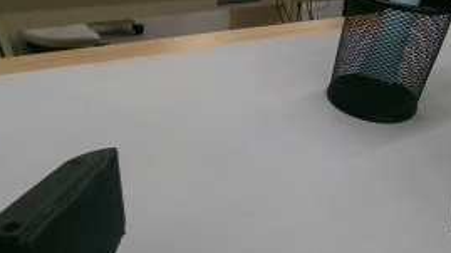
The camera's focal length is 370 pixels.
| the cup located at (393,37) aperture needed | 76 mm |
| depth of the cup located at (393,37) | 276 mm |
